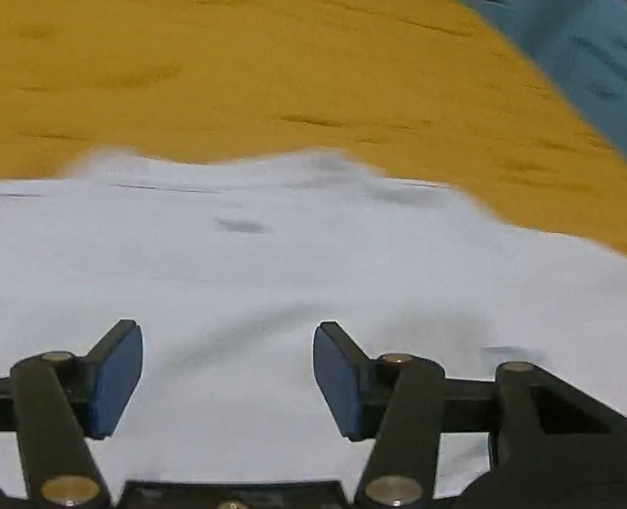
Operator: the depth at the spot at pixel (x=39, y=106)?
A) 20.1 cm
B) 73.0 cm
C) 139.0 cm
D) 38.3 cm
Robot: D)
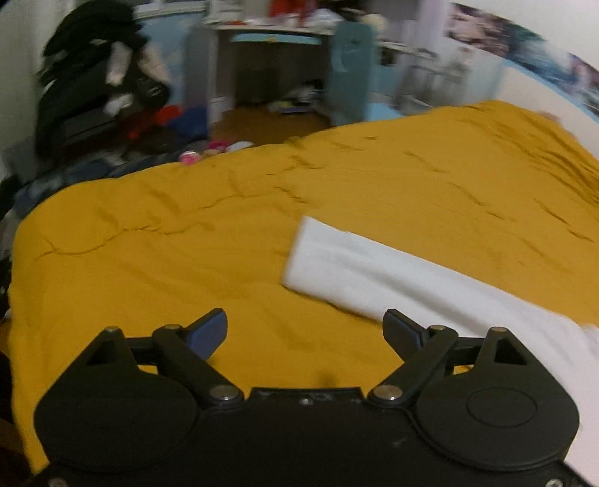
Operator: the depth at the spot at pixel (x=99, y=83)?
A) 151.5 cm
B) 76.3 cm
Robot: B)
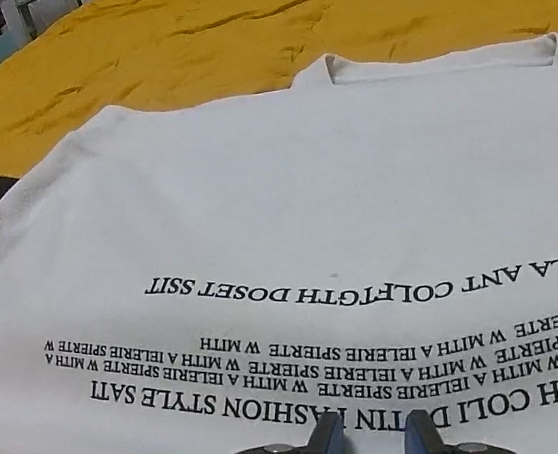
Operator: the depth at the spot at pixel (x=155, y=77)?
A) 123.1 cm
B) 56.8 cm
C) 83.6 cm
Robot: B)
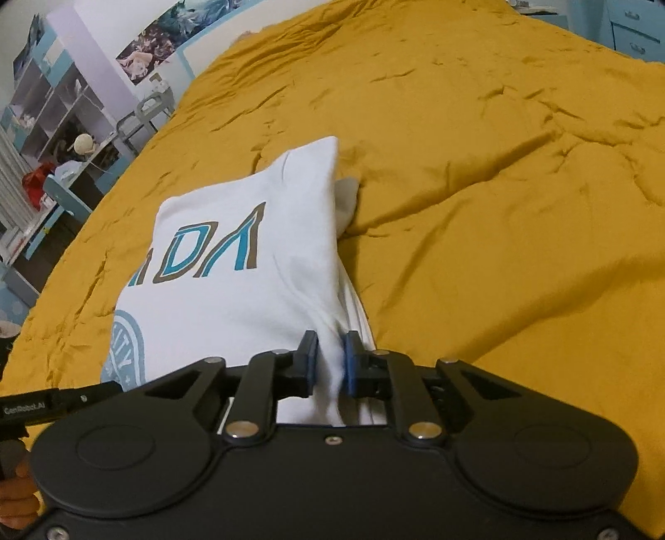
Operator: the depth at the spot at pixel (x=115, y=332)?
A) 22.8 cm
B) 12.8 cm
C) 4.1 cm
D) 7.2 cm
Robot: A)
